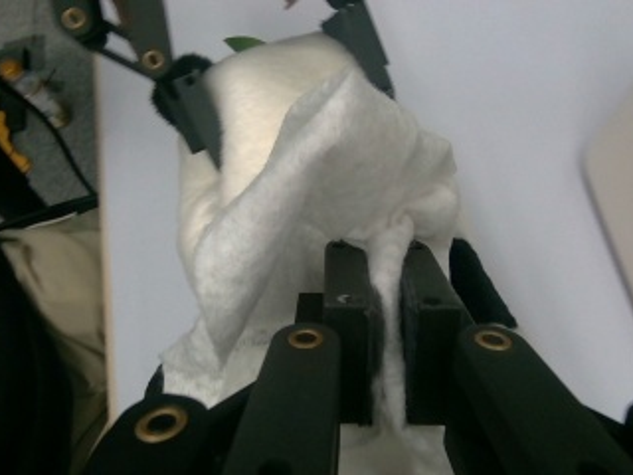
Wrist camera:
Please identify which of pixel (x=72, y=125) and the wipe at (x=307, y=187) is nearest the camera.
The wipe at (x=307, y=187).
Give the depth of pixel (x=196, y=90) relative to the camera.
156 mm.
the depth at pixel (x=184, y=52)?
350 mm.
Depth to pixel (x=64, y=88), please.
1230 mm.
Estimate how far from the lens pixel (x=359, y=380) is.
74 mm.
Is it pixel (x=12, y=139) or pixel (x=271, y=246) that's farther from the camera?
Pixel (x=12, y=139).
